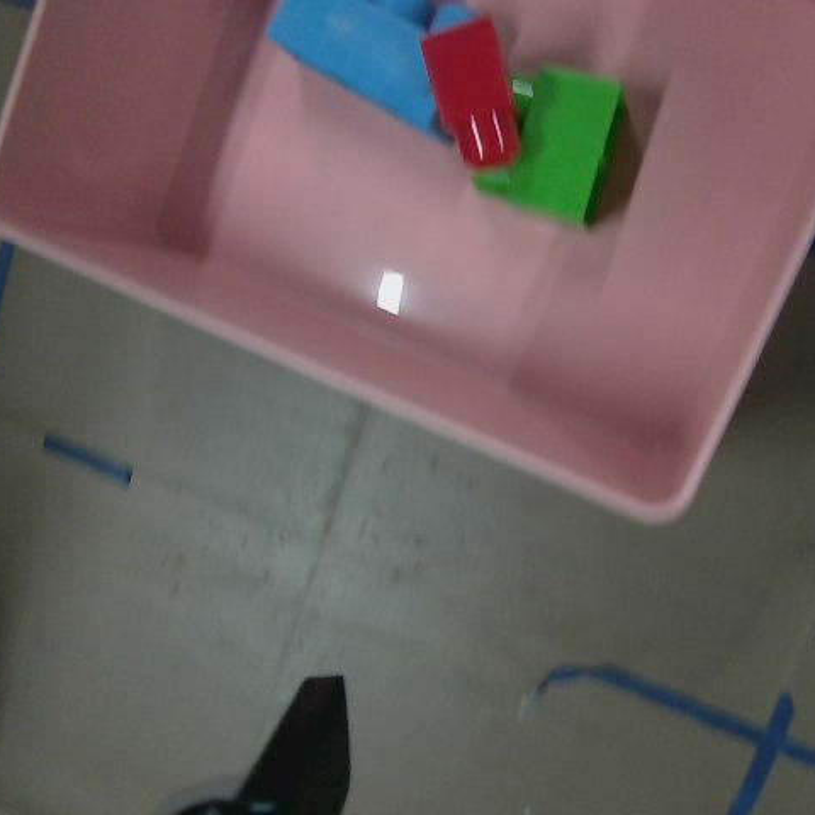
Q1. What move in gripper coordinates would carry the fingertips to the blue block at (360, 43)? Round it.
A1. 9 cm to the left, 20 cm up and 22 cm forward

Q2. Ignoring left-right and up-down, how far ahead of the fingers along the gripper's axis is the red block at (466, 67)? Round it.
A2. approximately 20 cm

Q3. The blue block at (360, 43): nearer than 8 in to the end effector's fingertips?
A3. no

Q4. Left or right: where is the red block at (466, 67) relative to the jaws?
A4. left

